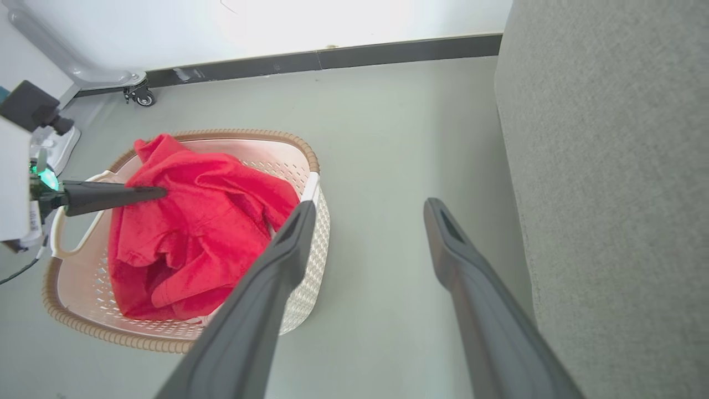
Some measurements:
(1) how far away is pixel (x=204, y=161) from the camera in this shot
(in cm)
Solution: 30.7 centimetres
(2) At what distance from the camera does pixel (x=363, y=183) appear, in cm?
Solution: 44.8 centimetres
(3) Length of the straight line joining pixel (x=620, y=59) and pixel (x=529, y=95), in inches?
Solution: 3.8 inches
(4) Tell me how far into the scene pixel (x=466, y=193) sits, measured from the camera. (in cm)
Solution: 40.9 centimetres
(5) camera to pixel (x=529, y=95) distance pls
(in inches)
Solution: 9.1 inches
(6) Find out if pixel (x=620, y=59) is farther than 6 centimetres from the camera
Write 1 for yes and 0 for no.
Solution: 1
